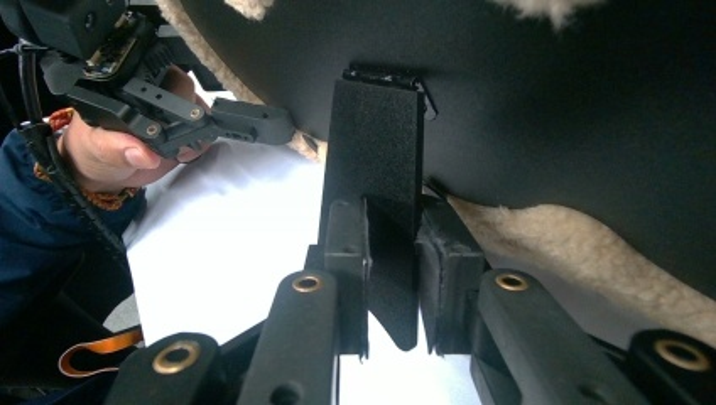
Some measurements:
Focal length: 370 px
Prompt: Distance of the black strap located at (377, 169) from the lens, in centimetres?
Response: 9.4

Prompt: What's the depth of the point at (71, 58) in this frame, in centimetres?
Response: 19.1

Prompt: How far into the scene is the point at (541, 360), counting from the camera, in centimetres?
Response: 5.2

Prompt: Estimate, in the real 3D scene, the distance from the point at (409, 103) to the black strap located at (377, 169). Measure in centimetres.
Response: 1.8

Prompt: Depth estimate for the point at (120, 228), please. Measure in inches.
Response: 12.0

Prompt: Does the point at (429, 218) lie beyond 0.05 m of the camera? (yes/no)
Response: yes

